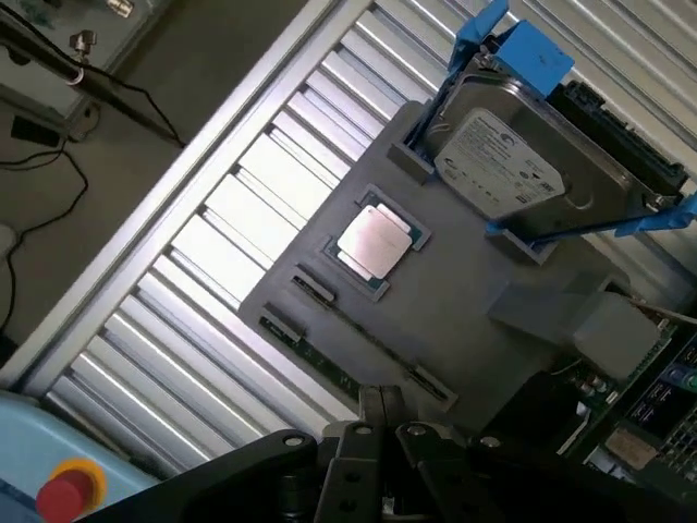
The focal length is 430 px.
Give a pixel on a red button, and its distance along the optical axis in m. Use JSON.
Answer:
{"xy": [65, 491], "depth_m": 0.264}

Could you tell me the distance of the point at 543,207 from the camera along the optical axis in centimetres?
23.4

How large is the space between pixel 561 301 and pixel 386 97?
0.640 feet

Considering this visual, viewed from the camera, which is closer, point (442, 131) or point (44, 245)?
point (442, 131)

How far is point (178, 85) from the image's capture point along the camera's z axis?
117.0 cm

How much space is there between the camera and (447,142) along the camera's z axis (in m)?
0.25

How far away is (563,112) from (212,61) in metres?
1.21

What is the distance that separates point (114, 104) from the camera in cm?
48.7

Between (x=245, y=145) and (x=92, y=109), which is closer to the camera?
(x=245, y=145)

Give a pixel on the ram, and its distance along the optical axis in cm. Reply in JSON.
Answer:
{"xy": [318, 357], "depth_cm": 30.4}

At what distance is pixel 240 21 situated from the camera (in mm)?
1166

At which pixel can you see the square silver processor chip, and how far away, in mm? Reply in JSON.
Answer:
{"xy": [373, 243], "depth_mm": 301}

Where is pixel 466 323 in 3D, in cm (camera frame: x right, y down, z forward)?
(8.7, 4.2, 31.5)

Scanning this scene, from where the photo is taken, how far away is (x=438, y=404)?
0.973ft

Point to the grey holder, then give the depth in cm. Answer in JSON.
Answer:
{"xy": [457, 316], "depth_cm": 31.5}

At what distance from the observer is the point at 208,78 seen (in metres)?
1.17

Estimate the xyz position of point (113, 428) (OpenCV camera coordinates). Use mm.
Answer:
(-179, 124, 325)

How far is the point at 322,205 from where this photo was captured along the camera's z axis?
0.32 m

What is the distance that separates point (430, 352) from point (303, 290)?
105 millimetres

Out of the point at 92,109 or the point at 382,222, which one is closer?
the point at 382,222

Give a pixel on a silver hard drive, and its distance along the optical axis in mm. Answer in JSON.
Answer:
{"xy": [512, 163], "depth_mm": 216}

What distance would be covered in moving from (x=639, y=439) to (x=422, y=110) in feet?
0.89
